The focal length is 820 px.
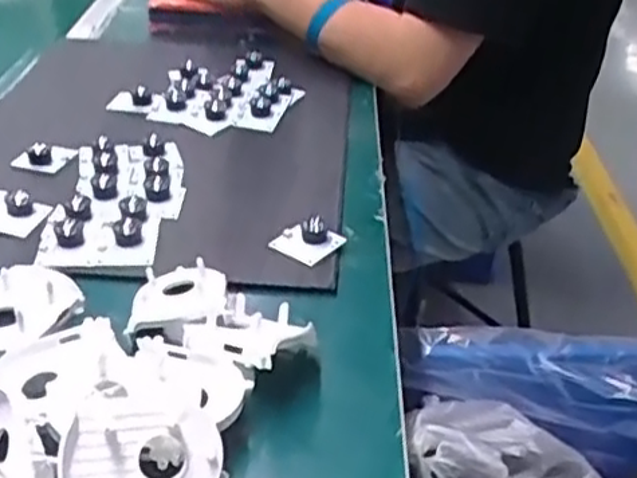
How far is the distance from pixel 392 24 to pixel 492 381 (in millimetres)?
375

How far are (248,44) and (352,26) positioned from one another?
12.5cm

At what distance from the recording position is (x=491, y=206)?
102.3cm

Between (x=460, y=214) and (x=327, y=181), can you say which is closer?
(x=327, y=181)

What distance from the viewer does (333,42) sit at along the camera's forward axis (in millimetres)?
1023

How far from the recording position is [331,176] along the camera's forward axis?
2.400 ft

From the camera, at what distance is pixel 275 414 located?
1.639 ft

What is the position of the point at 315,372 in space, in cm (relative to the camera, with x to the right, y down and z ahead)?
(-0.2, 8.5, 52.5)

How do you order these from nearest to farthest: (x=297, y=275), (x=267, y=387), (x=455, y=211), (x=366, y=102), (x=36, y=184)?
(x=267, y=387), (x=297, y=275), (x=36, y=184), (x=366, y=102), (x=455, y=211)

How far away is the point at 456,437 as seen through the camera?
539mm

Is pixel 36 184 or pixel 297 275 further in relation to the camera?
pixel 36 184

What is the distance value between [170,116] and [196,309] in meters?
0.326

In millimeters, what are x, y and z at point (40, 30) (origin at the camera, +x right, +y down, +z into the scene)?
(-557, -419, 1643)

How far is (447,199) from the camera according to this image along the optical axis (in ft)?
3.286

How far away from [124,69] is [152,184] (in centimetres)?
24.0

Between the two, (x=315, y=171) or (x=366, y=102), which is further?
(x=366, y=102)

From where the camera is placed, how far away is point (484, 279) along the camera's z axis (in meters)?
1.442

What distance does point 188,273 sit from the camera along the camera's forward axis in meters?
0.574

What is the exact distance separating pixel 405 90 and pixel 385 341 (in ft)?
1.502

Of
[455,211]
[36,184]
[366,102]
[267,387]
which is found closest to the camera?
[267,387]

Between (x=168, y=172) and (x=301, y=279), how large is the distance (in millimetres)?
176

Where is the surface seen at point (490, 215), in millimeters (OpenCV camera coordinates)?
(215, -29, 1028)

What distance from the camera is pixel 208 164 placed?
76.1cm
